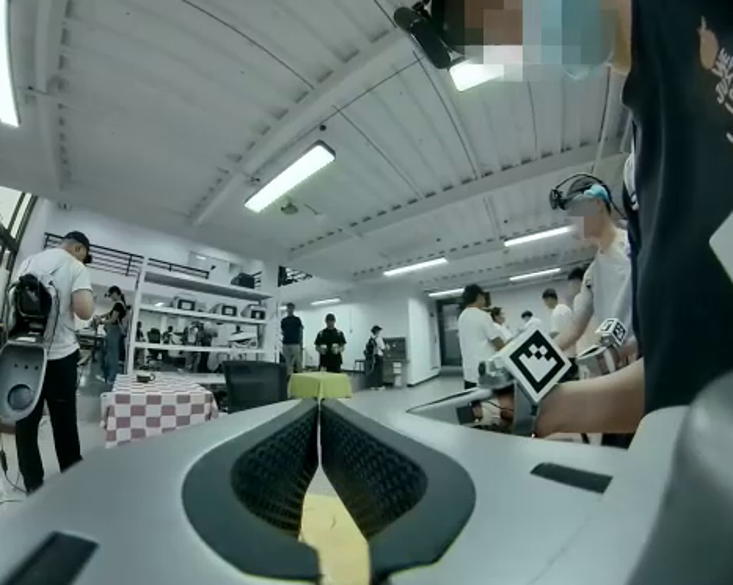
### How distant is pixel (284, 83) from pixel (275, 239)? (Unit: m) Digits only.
3.05

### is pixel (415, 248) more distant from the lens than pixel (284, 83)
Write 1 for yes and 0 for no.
1

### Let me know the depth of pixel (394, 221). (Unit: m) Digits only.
3.57

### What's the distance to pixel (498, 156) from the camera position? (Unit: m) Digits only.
2.46

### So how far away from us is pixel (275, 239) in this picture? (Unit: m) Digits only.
4.20

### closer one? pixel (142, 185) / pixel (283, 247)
pixel (142, 185)

